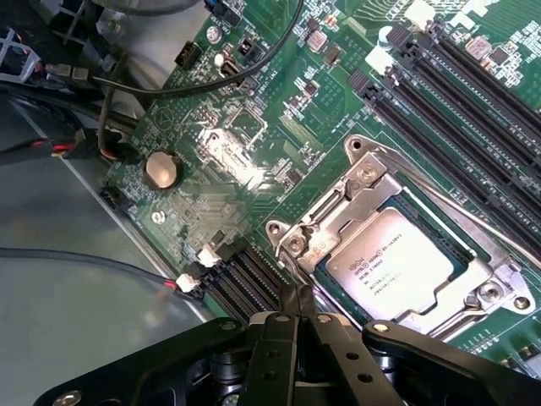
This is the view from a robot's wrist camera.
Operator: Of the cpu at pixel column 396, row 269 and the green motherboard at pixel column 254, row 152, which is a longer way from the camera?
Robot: green motherboard
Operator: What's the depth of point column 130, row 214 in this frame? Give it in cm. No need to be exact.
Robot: 20
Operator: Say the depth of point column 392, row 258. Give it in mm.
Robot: 143
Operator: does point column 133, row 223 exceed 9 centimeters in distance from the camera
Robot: Yes.
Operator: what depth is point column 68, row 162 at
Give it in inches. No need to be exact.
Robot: 8
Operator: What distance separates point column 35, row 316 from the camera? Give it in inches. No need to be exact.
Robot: 5
